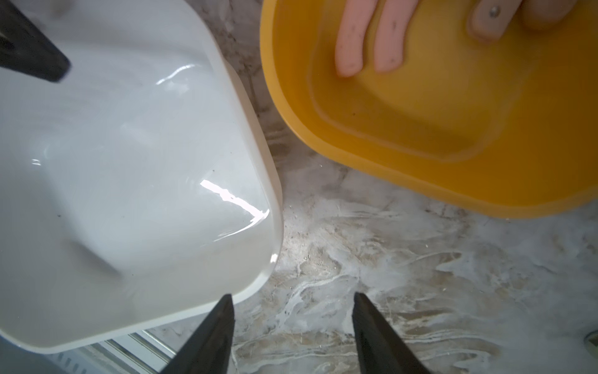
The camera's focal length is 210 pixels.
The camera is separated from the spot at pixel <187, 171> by 17.7 cm.
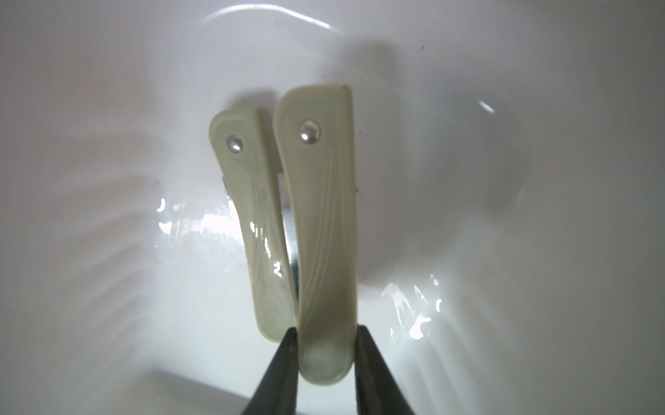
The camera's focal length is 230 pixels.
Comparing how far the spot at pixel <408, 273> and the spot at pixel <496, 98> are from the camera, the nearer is the spot at pixel <496, 98>.
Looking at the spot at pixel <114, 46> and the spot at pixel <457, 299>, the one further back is the spot at pixel <457, 299>.
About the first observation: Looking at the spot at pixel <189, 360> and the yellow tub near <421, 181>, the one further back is the yellow tub near <421, 181>.
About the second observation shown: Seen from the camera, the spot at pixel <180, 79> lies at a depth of 8.0 cm.
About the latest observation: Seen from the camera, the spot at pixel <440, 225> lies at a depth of 10.1 cm.
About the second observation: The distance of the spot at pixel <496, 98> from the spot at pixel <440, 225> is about 4.8 cm.
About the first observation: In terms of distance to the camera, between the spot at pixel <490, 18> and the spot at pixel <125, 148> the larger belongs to the spot at pixel <125, 148>.
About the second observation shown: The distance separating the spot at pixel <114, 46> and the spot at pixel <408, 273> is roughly 13.1 cm.
